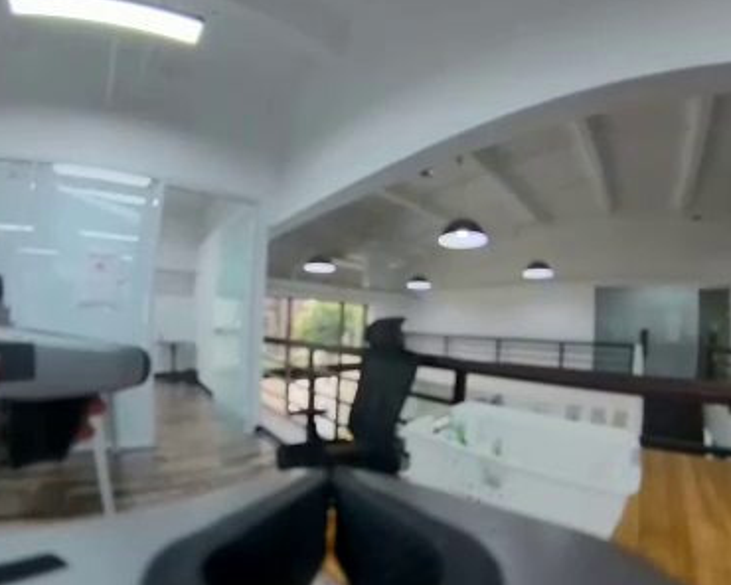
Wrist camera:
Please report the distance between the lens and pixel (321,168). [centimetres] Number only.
239.3
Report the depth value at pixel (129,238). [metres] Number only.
2.011
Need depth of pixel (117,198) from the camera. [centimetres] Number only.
196.2
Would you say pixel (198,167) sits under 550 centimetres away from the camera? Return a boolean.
True
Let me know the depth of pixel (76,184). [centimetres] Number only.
172.4
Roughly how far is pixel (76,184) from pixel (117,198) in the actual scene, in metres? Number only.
0.379
